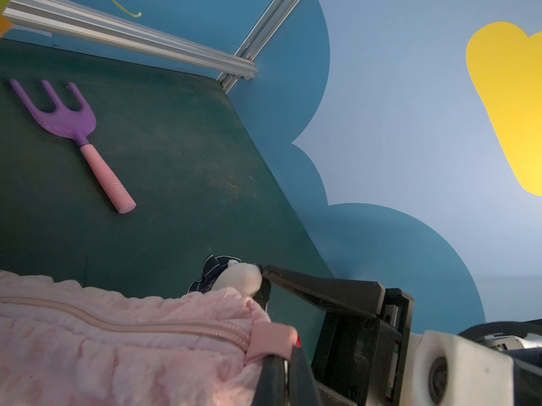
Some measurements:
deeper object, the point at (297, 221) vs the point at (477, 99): the point at (297, 221)
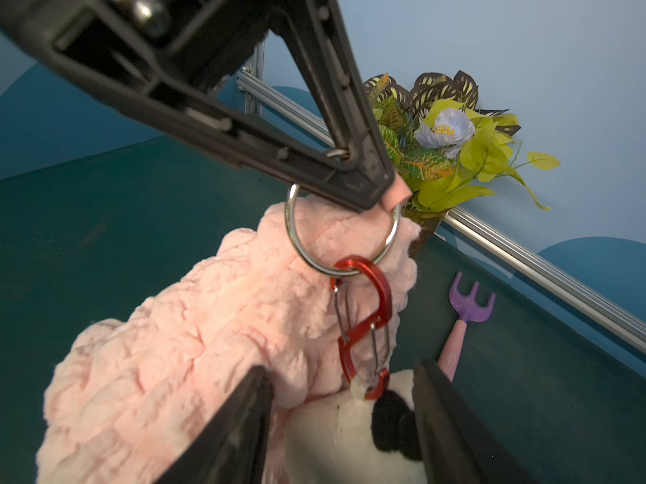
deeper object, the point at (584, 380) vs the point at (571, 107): the point at (584, 380)
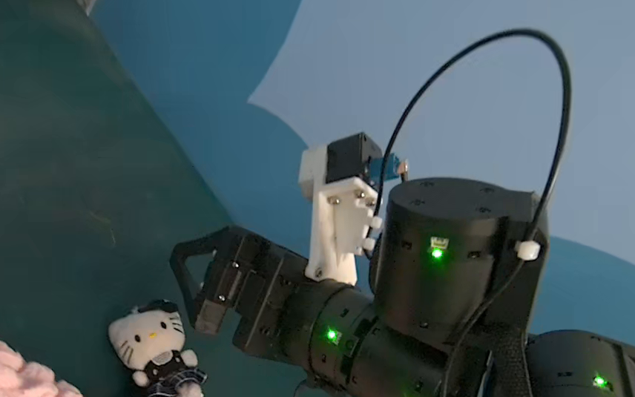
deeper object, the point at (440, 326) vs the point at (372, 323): the point at (372, 323)
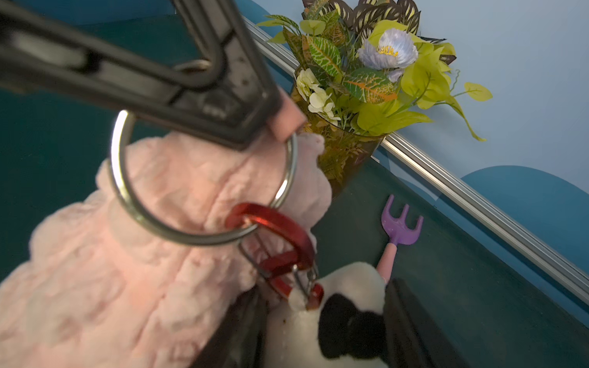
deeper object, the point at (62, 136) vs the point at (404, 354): the point at (62, 136)
